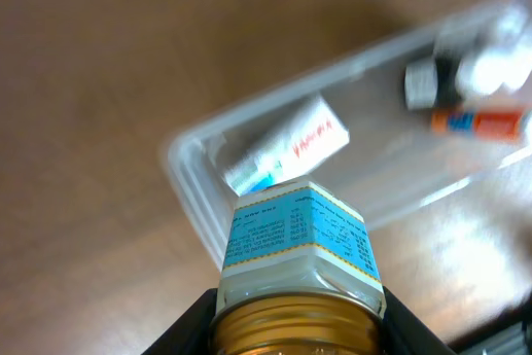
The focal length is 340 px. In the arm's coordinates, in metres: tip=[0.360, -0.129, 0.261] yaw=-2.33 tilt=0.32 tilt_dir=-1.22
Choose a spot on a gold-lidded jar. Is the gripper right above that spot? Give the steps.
Gold-lidded jar: pixel (305, 330)
Going straight down, the gripper lands at: (265, 180)
Error right in the picture: about -0.003 m
Error up in the picture: about 0.010 m, after correcting for the viewing angle (in raw pixels, the point is below the landing spot)
Picture right, in the arm's axes = (cos(yaw), sin(yaw)) = (cos(-2.33), sin(-2.33)) = (-0.688, -0.725)
Picture up, in the arm's axes = (-sin(yaw), cos(yaw)) = (0.725, -0.688)
Move = error right * picture right + error up * picture up = -0.003 * (-0.688, -0.725) + 0.010 * (0.725, -0.688) = (0.009, -0.005) m
Target = tip + move = (0.360, -0.129) + (0.009, -0.005) = (0.369, -0.134) m
Distance to move = sqrt(0.009^2 + (-0.005)^2) = 0.010 m
Lined up (within 0.02 m)? 0.010 < 0.02, so yes
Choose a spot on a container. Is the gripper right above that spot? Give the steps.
Container: pixel (400, 166)
Going straight down, the gripper lands at: (265, 180)
Error right in the picture: about 0.155 m
Error up in the picture: about 0.008 m
Picture right, in the arm's axes = (cos(yaw), sin(yaw)) = (cos(-2.33), sin(-2.33)) = (-0.688, -0.725)
Picture up, in the arm's axes = (-sin(yaw), cos(yaw)) = (0.725, -0.688)
Move = error right * picture right + error up * picture up = 0.155 * (-0.688, -0.725) + 0.008 * (0.725, -0.688) = (-0.101, -0.118) m
Target = tip + move = (0.360, -0.129) + (-0.101, -0.118) = (0.259, -0.247) m
Distance to move = sqrt((-0.101)^2 + (-0.118)^2) = 0.155 m
Lined up (within 0.02 m)? 0.155 >= 0.02, so no
